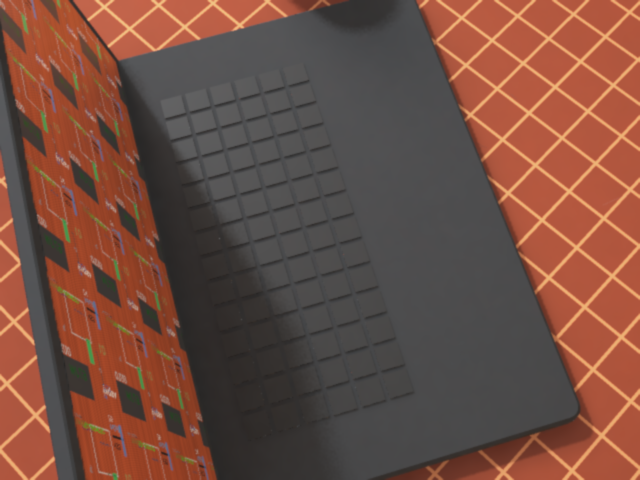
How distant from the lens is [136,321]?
0.518 metres

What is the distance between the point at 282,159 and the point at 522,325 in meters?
0.206

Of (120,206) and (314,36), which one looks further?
(314,36)

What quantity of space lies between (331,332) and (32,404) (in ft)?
0.675

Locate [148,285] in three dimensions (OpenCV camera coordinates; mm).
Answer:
(-106, 28, 567)

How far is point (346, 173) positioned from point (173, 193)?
0.409 feet

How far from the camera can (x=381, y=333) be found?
60.9 cm

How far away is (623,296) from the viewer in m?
0.627

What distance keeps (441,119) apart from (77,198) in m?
0.292

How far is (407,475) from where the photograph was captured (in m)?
0.586

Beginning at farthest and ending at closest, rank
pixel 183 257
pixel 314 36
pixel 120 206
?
pixel 314 36 > pixel 183 257 > pixel 120 206

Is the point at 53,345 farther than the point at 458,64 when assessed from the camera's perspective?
No

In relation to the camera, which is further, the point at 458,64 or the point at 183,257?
the point at 458,64

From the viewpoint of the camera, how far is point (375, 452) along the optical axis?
58.1cm

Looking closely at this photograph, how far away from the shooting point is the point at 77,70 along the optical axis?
0.576m

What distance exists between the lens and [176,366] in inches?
22.32

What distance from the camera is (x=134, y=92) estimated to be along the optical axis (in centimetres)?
68.8

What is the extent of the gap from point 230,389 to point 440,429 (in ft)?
0.454

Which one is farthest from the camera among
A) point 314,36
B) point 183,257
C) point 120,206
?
point 314,36

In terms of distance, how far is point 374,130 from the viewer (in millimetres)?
669

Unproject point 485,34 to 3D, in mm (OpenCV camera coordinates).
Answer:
(129, -160, 712)

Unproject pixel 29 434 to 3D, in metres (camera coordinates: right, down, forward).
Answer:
(-0.192, 0.128, 0.604)

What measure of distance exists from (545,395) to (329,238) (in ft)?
0.585
